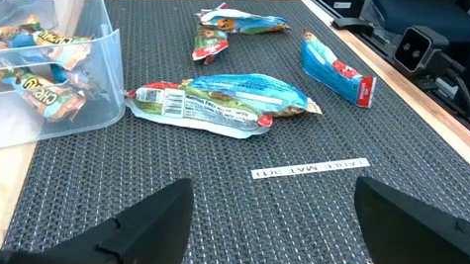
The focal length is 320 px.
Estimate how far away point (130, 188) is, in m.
0.233
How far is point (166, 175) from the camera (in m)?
0.246
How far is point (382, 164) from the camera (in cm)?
27.9
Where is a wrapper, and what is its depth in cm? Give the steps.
Position in the image: (354, 85)
Edges: (326, 84), (342, 61)
Size in the image = sqrt((342 - 326)^2 + (84 - 61)^2) = 28 px
True size: about 3.1 cm
Depth = focal length * true size / size in the image = 320 * 3.1 / 28 = 35.4 cm
